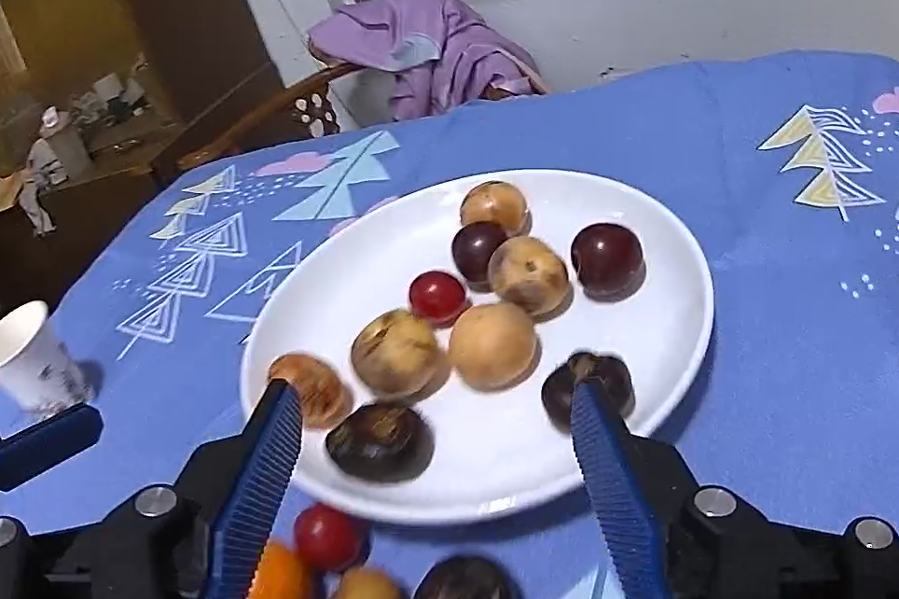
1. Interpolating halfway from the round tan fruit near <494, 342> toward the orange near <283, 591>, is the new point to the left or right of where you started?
Left.
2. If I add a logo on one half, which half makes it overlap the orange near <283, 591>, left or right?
Left.
